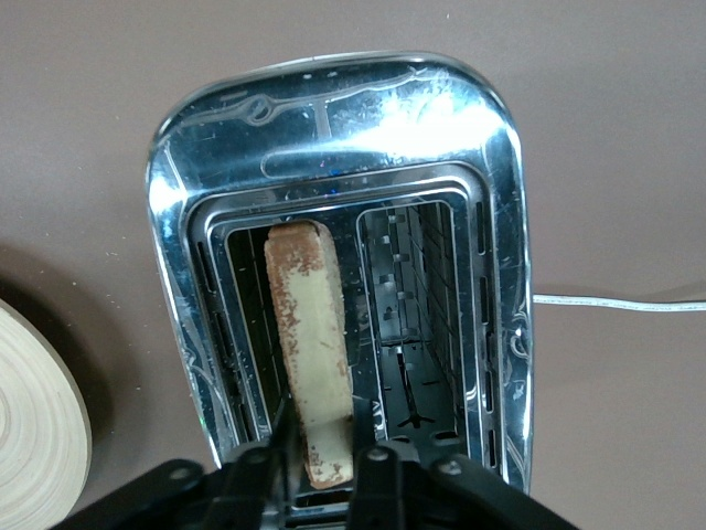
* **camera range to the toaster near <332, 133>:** 154 mm
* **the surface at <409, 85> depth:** 152 mm
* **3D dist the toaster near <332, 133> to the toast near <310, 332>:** 72 mm
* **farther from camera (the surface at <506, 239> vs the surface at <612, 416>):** The surface at <612, 416>
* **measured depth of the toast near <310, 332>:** 146 mm
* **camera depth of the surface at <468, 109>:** 153 mm
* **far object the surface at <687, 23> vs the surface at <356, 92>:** The surface at <687, 23>
